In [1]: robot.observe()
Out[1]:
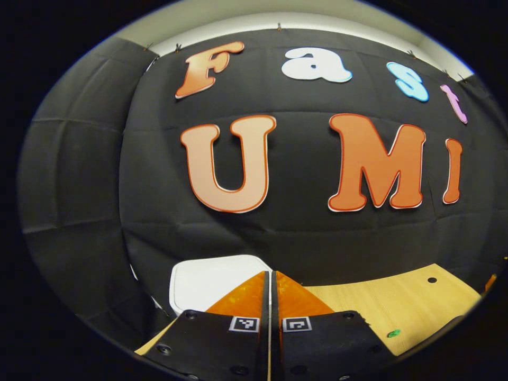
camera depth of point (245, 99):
50.2cm
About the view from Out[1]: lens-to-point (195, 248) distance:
58.4cm
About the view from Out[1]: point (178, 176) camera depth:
58.9cm
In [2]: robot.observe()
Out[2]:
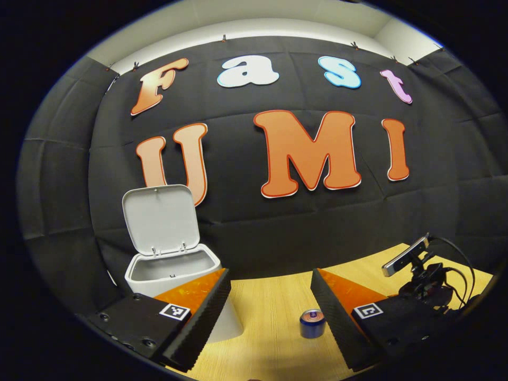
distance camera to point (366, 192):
58.7cm
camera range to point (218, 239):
59.6cm
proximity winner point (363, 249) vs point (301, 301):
Point (301, 301)
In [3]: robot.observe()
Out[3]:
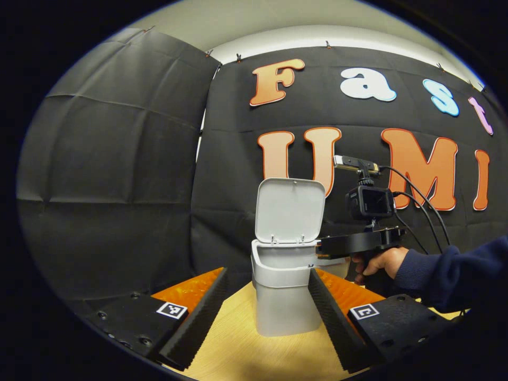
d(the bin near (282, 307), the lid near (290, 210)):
30.9cm
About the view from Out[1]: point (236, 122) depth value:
49.5cm
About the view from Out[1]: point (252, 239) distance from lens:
54.3cm
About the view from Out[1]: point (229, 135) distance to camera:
52.2cm
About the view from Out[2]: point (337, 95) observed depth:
53.3cm
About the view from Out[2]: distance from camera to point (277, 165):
55.3cm
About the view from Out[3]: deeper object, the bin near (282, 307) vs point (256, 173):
Point (256, 173)
